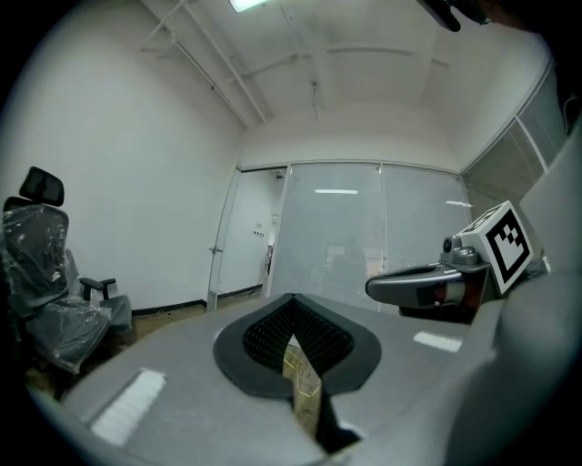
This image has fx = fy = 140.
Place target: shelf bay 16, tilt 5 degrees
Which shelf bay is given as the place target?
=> Bay 16
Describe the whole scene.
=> A wide-angle view shows a room with white walls, pale glass panels and an open door. A black office chair covered in plastic stands on the left, and a gripper with dark ribbed fingers is in the foreground over a grey surface. On the right is a device with a black-and-white square marker on it.
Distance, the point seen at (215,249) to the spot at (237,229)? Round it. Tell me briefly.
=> Close to 1.2 m.
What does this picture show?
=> It shows a gripper's dark fingers in front of a grey surface, in a white-walled room with a plastic-wrapped office chair and a device bearing a square marker.
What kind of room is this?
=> An office-like room with glass partitions
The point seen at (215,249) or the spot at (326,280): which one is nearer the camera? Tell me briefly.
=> The point seen at (215,249).
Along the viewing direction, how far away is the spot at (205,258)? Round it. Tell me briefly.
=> It's 1.9 m away.
